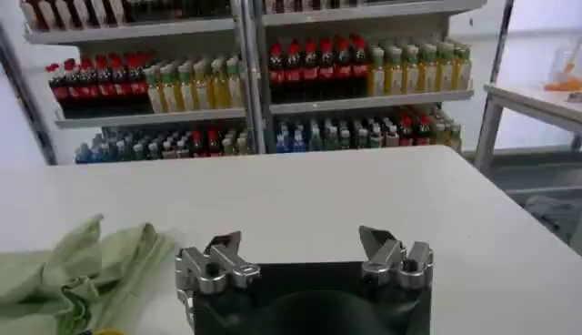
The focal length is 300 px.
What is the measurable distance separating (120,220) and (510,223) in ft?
1.87

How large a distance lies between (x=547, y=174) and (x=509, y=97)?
134.0 centimetres

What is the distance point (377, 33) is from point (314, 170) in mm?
1214

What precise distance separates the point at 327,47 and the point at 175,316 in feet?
3.98

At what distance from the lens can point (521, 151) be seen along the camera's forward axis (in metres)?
2.07

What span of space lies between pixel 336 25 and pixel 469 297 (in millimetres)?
1437

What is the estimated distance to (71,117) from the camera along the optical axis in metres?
1.36

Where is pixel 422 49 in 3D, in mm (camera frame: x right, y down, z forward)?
(539, -521, 1262)

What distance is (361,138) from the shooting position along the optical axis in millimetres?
1378

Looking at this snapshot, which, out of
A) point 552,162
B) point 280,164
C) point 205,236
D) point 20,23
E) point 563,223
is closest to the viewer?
point 205,236

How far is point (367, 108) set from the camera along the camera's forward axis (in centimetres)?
155.0

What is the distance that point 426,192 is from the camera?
0.49 m

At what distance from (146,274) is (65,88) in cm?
136.8

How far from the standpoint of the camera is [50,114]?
1993 mm

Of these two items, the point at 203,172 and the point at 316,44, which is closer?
the point at 203,172

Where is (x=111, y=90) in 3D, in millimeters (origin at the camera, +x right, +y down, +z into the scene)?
(-811, -366, 1321)

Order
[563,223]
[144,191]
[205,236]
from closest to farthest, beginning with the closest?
[205,236] → [144,191] → [563,223]

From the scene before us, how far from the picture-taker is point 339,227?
1.379 feet

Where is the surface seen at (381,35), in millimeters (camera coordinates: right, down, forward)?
(438, -696, 1510)

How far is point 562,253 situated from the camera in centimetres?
34.6

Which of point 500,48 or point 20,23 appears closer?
point 500,48

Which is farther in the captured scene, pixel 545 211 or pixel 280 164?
pixel 545 211

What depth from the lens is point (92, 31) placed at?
4.021ft
